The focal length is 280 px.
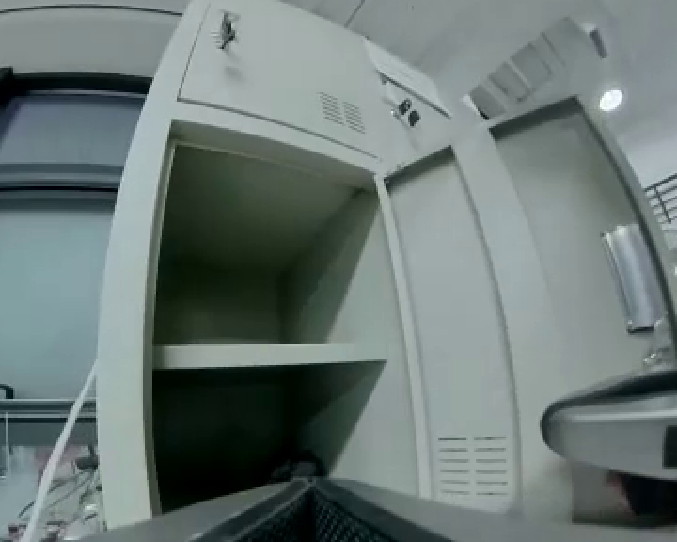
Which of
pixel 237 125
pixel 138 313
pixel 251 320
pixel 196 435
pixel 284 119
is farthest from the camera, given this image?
pixel 251 320

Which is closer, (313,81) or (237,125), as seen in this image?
(237,125)

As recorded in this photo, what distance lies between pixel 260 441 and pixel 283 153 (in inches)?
20.78

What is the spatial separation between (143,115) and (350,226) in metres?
0.290

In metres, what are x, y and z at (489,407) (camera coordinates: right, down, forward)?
(0.144, 0.119, 0.229)

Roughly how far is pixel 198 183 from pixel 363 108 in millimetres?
269

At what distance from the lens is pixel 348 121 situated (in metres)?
0.384

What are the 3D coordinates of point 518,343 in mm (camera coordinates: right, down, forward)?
(160, 58, 228)

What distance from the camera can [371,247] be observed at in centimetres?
37.7

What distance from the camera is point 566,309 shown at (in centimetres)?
21.4

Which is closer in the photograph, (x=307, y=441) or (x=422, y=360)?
(x=422, y=360)

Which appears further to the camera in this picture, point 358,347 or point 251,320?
point 251,320

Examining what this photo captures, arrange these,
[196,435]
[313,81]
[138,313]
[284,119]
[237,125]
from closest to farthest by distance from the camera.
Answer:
[138,313], [237,125], [284,119], [313,81], [196,435]

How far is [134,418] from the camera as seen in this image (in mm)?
131

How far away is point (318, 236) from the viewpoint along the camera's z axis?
502 millimetres

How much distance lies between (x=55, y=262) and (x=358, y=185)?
1.016 metres

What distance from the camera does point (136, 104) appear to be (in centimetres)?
113.5

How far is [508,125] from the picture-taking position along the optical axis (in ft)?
0.924

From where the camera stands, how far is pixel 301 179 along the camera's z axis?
0.349m

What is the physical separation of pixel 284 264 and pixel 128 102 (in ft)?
4.342

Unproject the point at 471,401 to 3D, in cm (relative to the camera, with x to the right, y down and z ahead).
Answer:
(13.0, 11.9, 24.2)

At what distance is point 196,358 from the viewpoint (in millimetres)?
215

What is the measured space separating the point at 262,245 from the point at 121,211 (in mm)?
330
